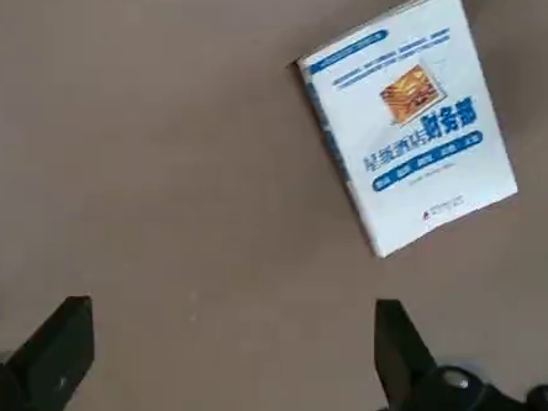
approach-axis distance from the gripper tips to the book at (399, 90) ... 348 mm
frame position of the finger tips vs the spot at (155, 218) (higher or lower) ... lower
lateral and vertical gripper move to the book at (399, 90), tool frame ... right 142 mm; up 68 mm
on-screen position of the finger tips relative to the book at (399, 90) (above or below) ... below
